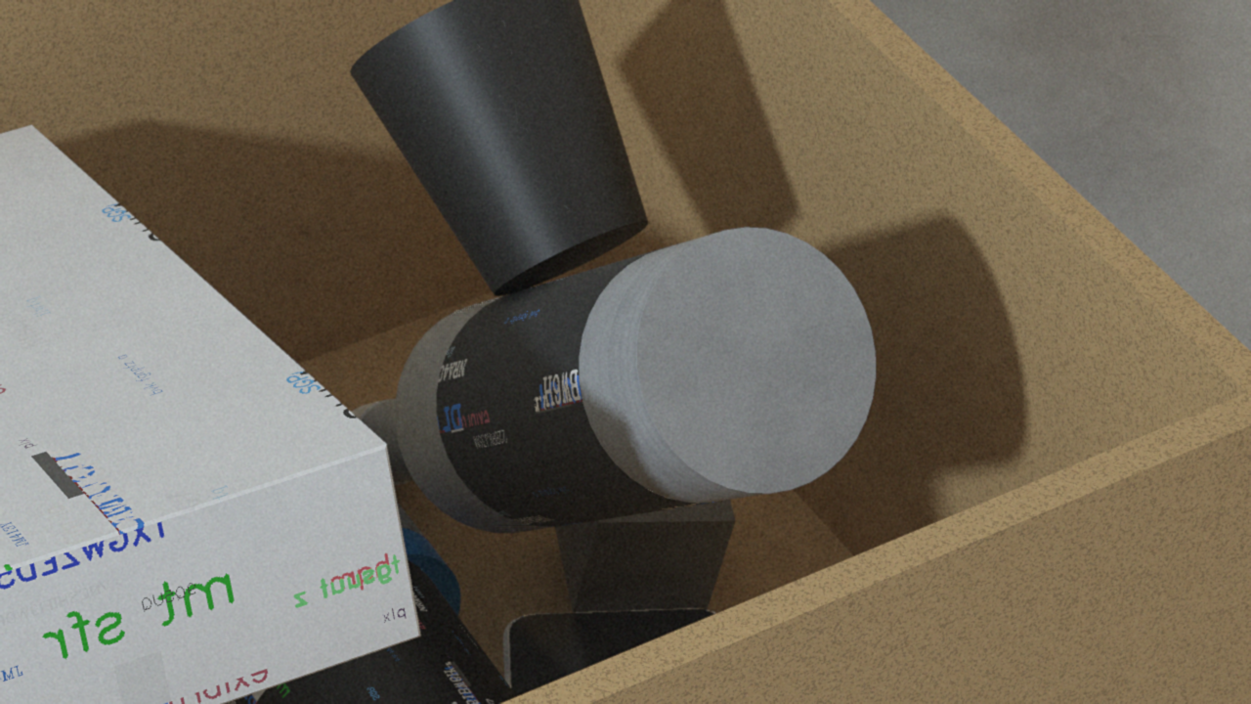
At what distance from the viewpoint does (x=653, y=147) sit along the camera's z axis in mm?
1409

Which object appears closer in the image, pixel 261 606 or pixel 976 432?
pixel 261 606

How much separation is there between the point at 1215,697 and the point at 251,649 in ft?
1.00

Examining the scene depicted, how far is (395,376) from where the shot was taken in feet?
4.75

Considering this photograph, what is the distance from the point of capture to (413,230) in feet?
4.74

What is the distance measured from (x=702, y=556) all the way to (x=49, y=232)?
0.861ft

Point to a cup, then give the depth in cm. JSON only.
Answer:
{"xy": [508, 134], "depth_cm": 121.4}

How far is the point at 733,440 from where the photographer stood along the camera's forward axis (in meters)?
1.13

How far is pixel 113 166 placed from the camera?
4.445ft

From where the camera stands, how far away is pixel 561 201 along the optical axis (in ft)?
3.99

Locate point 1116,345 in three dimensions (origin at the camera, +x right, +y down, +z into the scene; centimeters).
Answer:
(14.4, -0.2, 116.7)

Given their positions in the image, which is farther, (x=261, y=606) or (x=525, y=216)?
(x=525, y=216)

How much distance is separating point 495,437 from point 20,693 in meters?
0.24

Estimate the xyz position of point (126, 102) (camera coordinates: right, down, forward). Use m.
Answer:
(-0.168, -0.084, 1.341)

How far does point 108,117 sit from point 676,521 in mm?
235

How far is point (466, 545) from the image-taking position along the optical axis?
54.38 inches

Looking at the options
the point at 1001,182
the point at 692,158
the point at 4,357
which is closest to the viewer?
the point at 4,357

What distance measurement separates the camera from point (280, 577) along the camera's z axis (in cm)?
102.7
